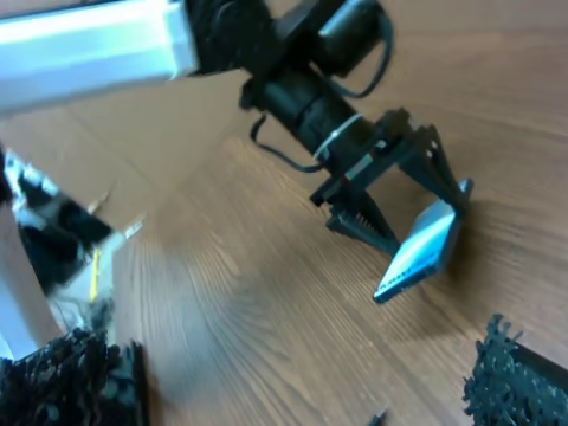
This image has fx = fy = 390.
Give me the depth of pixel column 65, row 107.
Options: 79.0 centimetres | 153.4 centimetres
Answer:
79.0 centimetres
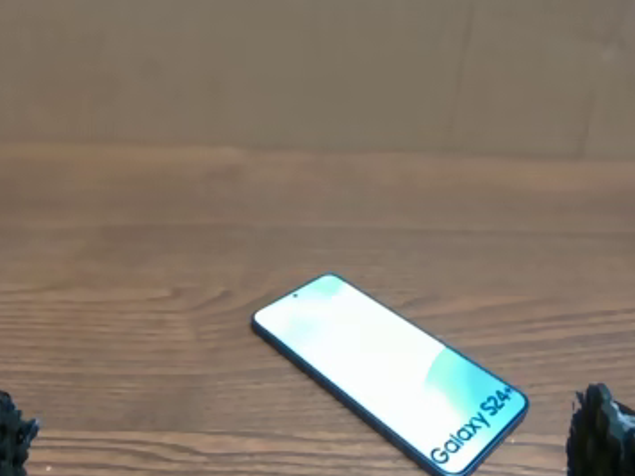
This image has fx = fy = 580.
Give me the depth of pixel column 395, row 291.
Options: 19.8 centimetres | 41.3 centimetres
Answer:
41.3 centimetres
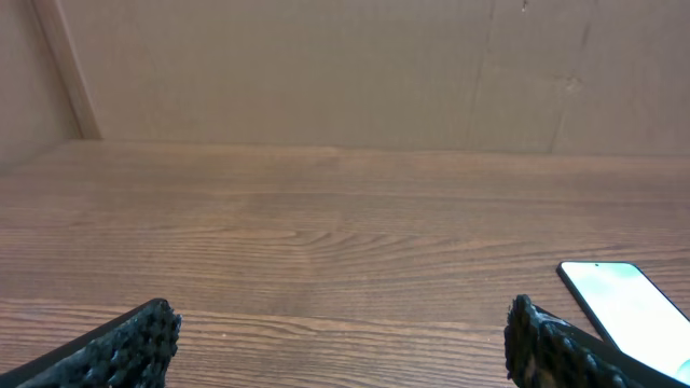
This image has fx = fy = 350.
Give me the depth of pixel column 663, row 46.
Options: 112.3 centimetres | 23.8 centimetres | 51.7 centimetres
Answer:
51.7 centimetres
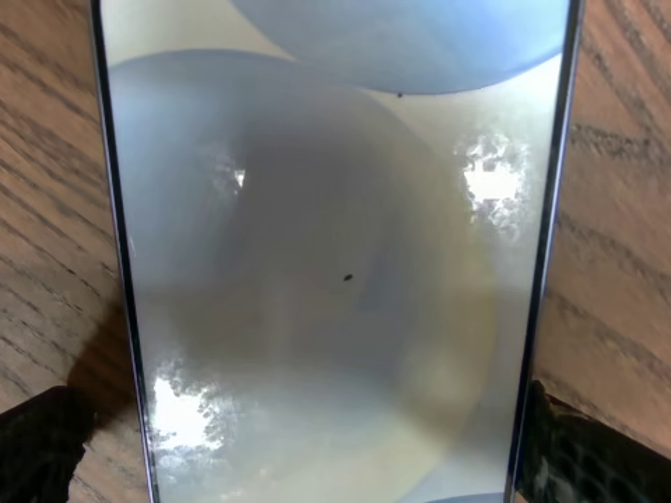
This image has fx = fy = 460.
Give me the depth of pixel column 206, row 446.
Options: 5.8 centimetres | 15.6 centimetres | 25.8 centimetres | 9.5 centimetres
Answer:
9.5 centimetres
